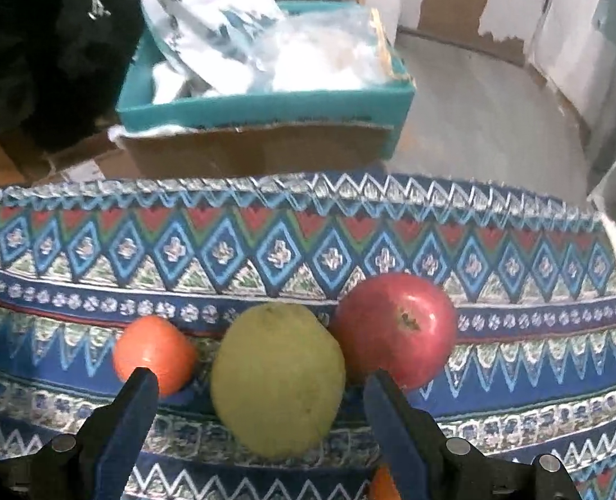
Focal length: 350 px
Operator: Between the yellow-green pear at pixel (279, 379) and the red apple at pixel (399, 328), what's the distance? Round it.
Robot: approx. 6 cm
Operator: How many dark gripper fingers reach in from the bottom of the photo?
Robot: Two fingers
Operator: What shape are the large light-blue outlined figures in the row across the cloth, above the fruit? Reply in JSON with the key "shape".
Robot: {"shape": "diamond"}
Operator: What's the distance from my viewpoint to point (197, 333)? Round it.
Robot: approx. 20 cm
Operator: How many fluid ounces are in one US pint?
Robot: One US pint is 16 US fluid ounces.
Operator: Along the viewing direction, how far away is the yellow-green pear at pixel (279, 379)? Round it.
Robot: approx. 14 cm
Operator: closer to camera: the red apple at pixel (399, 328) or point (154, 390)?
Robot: point (154, 390)
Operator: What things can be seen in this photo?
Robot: There are fruits on a patterned cloth, a teal box holding plastic bags, some cardboard, and dark gripper fingers.
